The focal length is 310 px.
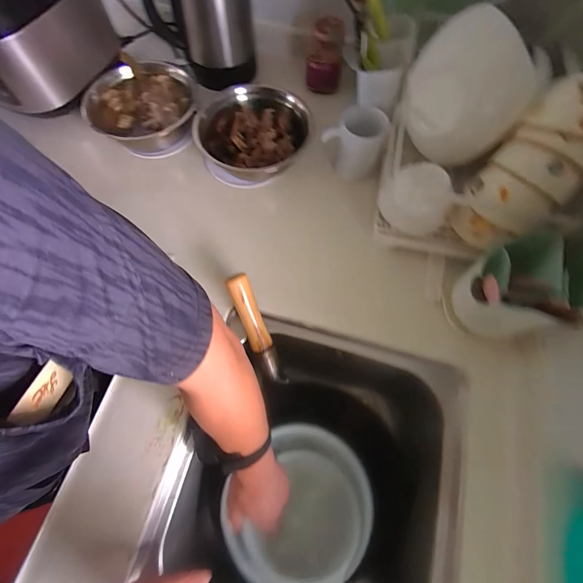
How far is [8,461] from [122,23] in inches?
37.88

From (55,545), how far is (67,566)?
0.103 feet

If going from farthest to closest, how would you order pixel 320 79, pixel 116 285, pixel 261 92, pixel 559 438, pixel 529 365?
1. pixel 320 79
2. pixel 261 92
3. pixel 529 365
4. pixel 559 438
5. pixel 116 285

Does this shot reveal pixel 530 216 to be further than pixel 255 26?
No

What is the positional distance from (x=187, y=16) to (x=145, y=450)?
0.760m

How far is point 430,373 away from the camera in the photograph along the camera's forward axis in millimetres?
482

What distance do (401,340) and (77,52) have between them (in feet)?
3.029

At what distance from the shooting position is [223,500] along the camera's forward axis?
48.2 centimetres

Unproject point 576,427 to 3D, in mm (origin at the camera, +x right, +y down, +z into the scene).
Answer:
(343, 165, 373)

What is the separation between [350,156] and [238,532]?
0.643 metres

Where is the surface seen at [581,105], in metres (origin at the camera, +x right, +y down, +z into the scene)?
(0.336, -0.215, 0.373)

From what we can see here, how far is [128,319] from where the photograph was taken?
198 millimetres

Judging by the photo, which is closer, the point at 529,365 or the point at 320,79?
the point at 529,365

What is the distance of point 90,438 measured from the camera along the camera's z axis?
41.5 cm

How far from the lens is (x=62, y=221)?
15.2 cm

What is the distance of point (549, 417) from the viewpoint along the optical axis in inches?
15.61

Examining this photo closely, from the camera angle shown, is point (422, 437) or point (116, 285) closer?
point (116, 285)

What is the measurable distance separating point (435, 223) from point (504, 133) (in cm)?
14.7

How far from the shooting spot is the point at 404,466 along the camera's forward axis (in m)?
0.504

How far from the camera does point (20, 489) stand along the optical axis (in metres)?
0.265

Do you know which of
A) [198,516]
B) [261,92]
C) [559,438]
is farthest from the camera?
[261,92]

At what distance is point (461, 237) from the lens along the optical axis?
1.590ft

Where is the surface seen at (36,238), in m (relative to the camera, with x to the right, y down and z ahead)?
(-0.120, -0.025, 0.141)
